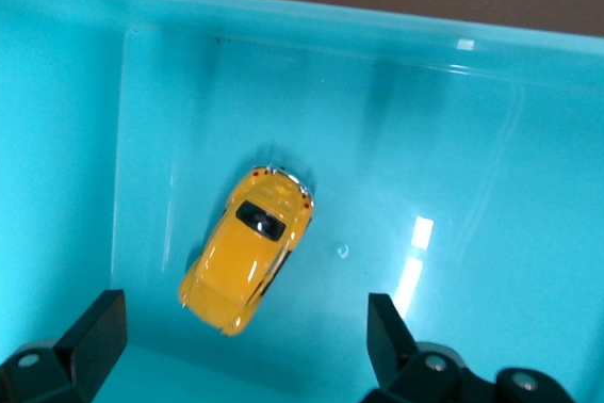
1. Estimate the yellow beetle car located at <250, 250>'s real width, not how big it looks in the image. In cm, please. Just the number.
4.1
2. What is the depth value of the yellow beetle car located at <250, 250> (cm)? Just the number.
21.5
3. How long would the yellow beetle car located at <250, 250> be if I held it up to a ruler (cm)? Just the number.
9.7
